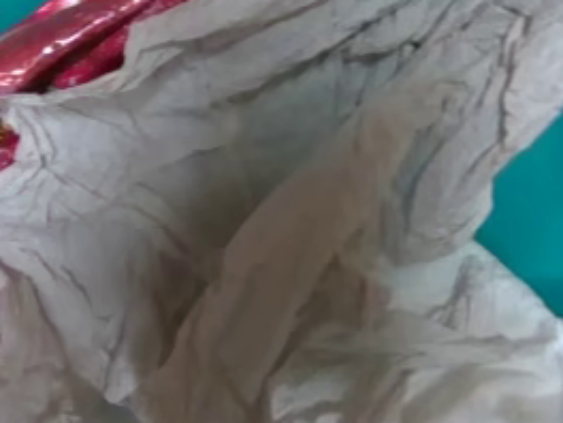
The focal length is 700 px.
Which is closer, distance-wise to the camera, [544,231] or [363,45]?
[363,45]

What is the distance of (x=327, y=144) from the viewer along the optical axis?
0.106 metres

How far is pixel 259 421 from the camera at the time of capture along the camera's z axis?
0.110 m

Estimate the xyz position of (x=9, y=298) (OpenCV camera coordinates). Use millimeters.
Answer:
(-48, 15, 121)

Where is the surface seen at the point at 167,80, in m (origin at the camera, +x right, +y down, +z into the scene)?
(-0.017, -0.020, 0.105)

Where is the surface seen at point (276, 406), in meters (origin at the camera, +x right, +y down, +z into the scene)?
(-0.001, 0.031, 0.109)

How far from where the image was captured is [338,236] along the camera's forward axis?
4.13 inches

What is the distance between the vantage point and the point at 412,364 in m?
0.112

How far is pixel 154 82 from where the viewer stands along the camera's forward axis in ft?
0.343

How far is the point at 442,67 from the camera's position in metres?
0.103

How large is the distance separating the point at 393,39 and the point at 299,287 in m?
0.042

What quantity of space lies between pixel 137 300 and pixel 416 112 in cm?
5.5

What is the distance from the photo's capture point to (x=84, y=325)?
0.383ft

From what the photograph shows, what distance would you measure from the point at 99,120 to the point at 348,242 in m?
0.042

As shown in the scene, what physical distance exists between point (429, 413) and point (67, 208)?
66 mm

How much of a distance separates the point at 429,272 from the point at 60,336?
64 mm

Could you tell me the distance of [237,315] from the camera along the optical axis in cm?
10.7

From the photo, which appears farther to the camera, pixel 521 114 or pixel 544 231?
pixel 544 231

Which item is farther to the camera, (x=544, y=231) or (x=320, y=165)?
(x=544, y=231)

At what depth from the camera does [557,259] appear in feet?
0.437
